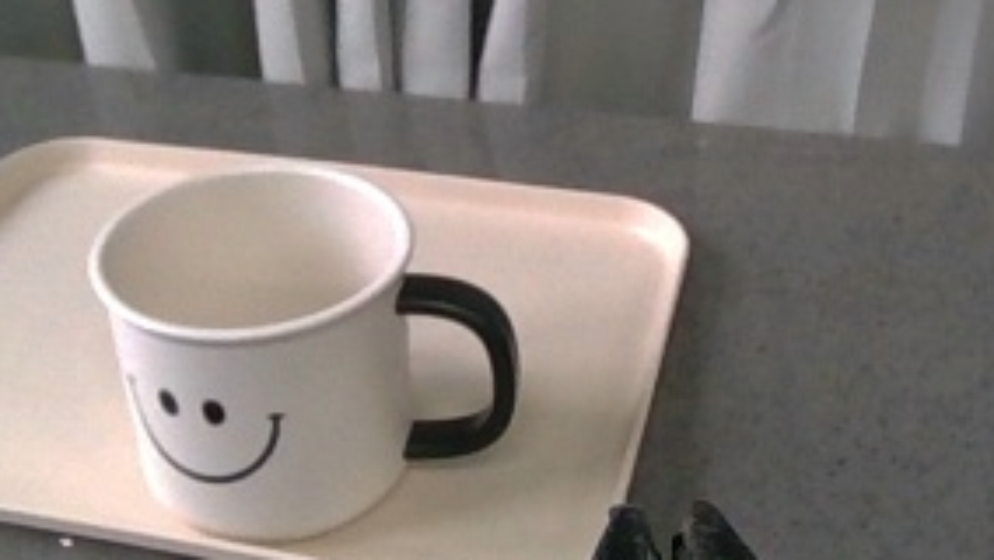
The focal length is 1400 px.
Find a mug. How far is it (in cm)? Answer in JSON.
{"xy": [253, 288], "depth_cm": 46.6}
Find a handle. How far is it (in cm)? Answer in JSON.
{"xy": [425, 295], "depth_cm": 41.6}
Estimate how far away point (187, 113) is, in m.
0.68
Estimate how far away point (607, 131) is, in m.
0.66
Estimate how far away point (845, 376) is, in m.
0.50
